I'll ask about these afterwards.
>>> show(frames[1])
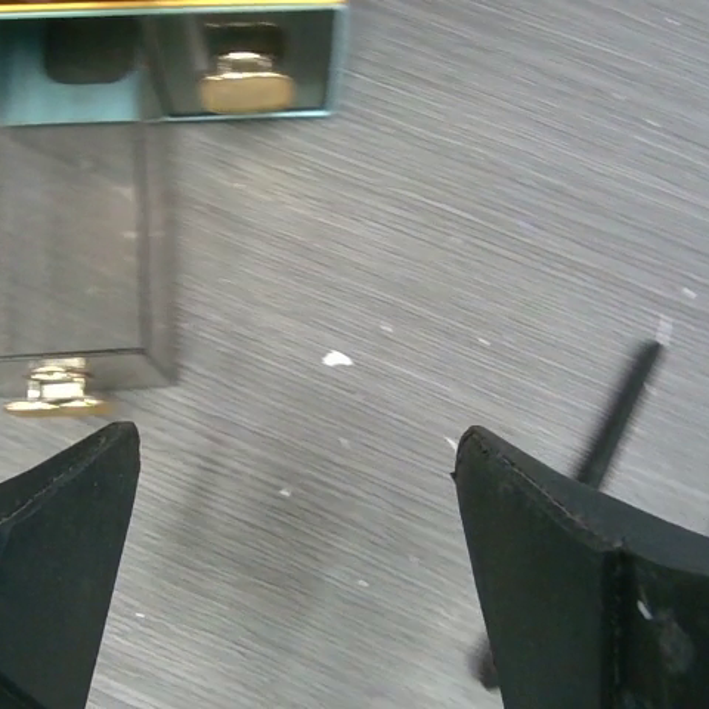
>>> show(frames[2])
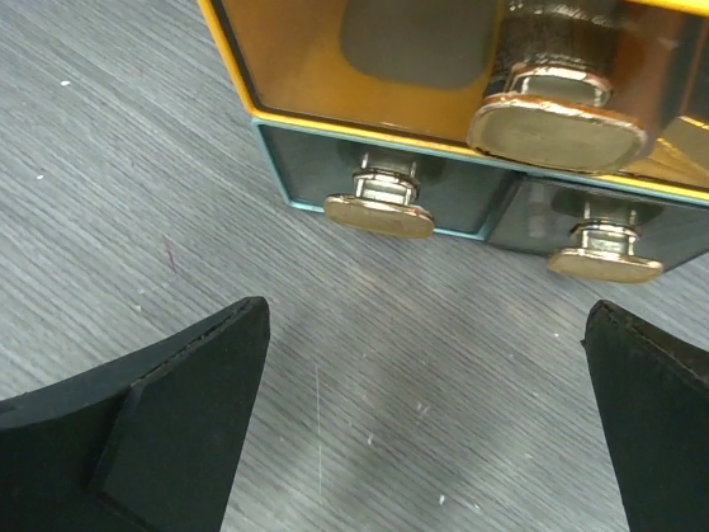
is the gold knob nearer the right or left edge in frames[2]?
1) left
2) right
2
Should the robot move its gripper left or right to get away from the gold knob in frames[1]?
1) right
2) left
1
